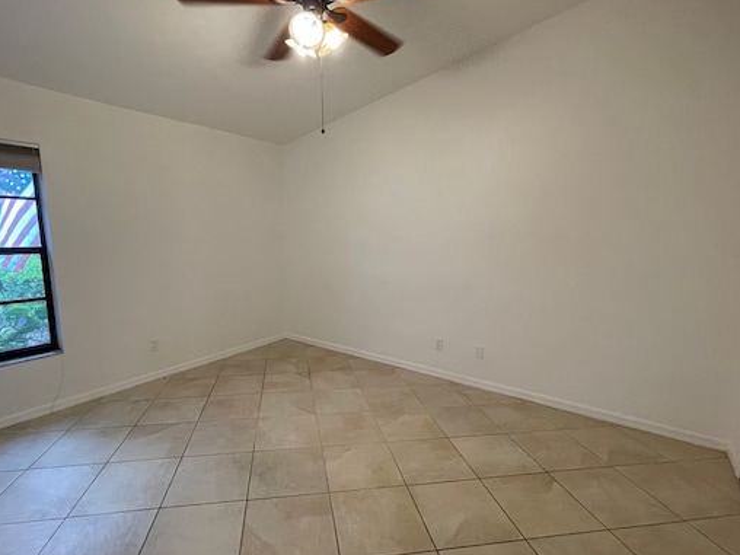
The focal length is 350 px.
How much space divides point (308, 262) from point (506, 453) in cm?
290

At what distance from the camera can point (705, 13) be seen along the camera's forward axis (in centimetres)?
225

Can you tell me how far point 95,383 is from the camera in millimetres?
2776

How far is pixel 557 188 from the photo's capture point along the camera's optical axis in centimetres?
275

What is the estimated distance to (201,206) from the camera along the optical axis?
11.5 ft

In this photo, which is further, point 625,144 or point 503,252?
point 503,252

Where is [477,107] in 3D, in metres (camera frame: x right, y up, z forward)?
(0.87, 1.41, 3.04)

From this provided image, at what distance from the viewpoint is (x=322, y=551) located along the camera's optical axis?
1472 millimetres

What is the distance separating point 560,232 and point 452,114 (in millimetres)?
1359

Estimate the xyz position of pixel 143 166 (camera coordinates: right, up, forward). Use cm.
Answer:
(-205, 99, 302)

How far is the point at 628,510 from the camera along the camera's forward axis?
181cm

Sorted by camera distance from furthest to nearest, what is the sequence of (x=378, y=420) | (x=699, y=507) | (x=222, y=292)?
(x=222, y=292), (x=378, y=420), (x=699, y=507)

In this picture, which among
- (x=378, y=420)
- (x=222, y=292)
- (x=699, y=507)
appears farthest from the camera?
(x=222, y=292)

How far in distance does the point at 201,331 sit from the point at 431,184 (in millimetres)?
2788

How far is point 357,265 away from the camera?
3868 mm

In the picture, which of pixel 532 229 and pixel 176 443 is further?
pixel 532 229

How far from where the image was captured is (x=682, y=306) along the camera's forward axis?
7.87ft

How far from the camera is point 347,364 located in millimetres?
3704

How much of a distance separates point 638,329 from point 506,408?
3.49ft

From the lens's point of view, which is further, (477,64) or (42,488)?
(477,64)

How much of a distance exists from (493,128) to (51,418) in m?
4.14

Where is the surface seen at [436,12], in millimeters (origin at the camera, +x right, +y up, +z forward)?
(424, 1760, 2434)

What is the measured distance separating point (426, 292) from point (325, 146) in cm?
200
